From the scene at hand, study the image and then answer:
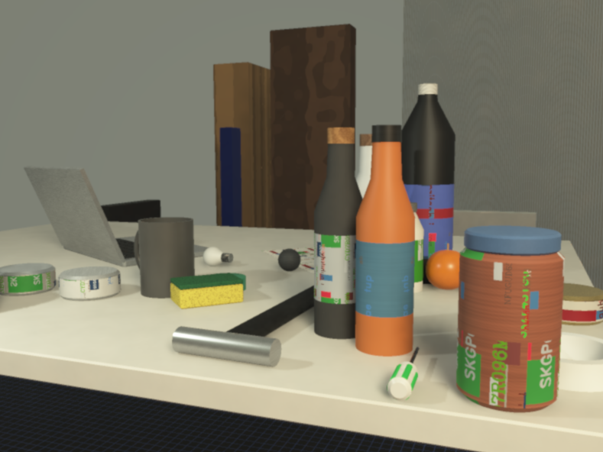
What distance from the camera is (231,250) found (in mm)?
1271

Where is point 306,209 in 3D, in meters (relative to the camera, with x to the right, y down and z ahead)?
(0.018, -0.066, 2.403)

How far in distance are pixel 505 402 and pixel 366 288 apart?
182 millimetres

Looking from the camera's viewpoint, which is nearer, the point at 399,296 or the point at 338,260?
the point at 399,296

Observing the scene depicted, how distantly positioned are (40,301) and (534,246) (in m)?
0.667

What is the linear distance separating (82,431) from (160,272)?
58.96 inches

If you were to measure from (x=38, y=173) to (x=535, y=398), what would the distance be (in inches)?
40.92

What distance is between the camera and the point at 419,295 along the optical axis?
2.817ft

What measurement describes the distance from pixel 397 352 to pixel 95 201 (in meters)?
0.657

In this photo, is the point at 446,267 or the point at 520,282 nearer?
the point at 520,282

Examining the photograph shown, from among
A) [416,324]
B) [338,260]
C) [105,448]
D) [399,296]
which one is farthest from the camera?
[105,448]

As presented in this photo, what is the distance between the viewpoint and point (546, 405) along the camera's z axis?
468 millimetres

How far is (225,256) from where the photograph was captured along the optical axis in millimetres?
1072

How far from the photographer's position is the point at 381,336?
60.0 cm

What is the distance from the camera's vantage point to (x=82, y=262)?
1.142m

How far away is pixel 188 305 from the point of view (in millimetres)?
791

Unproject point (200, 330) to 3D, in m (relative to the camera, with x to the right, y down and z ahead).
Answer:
(-0.102, 0.106, 0.602)

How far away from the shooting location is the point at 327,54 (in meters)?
2.301

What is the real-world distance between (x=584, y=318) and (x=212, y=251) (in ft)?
2.041

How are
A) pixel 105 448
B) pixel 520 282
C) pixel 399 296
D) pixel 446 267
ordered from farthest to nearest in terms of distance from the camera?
pixel 105 448
pixel 446 267
pixel 399 296
pixel 520 282

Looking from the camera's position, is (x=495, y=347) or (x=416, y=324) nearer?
(x=495, y=347)

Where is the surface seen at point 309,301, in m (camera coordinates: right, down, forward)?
(0.011, 0.097, 0.763)

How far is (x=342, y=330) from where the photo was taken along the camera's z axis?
65.7 cm
